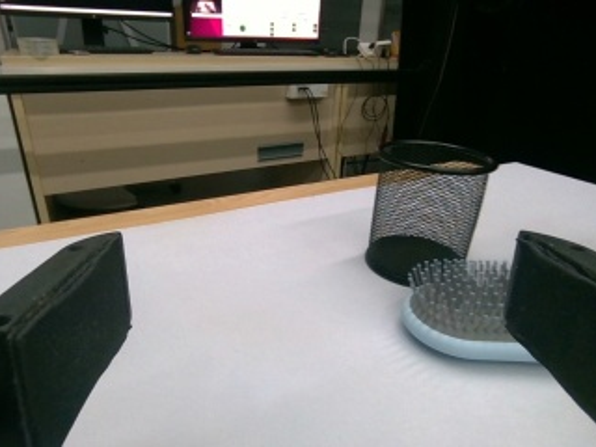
The z-distance from the camera to the pale blue plastic hairbrush @ (x=459, y=311) is 26.1 centimeters.
The z-distance from the camera to the white table @ (x=250, y=298) is 29.8 centimeters.
The z-distance from the camera to the surface at (x=38, y=375) is 5.8 centimeters.
The z-distance from the camera to the surface at (x=174, y=198) is 212.1 centimeters.
The z-distance from the camera to the surface at (x=272, y=393) is 21.9 centimeters.
The z-distance from the camera to the surface at (x=205, y=235) is 39.2 centimeters.
In this image, the depth of the surface at (x=151, y=138) is roughly 139.0 centimeters.
